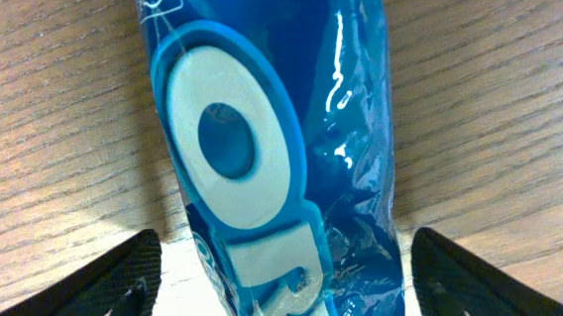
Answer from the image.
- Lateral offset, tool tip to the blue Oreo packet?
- The horizontal offset in the image from the tool tip to the blue Oreo packet is 2 millimetres left.
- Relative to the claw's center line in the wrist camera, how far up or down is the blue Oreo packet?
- The up/down offset of the blue Oreo packet from the tool axis, in the gripper's own frame, is 51 millimetres up.
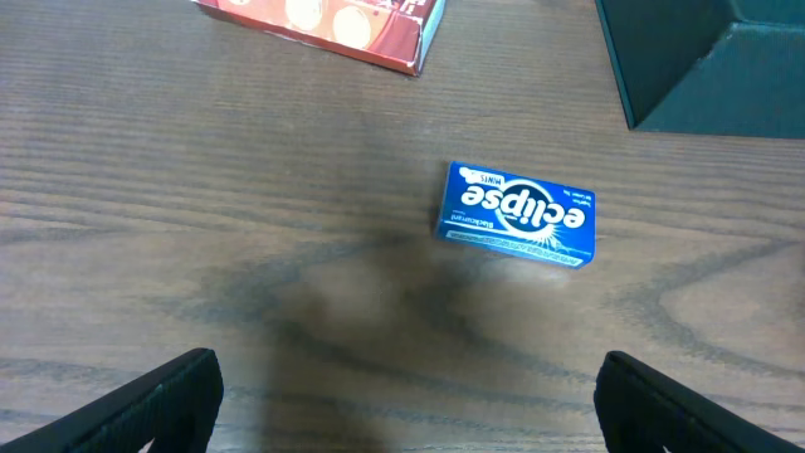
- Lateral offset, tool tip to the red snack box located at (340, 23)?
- The horizontal offset in the image from the tool tip to the red snack box located at (340, 23) is 37 millimetres left.
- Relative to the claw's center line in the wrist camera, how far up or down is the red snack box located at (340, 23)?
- The up/down offset of the red snack box located at (340, 23) from the tool axis, in the gripper's own frame, is 75 millimetres up.
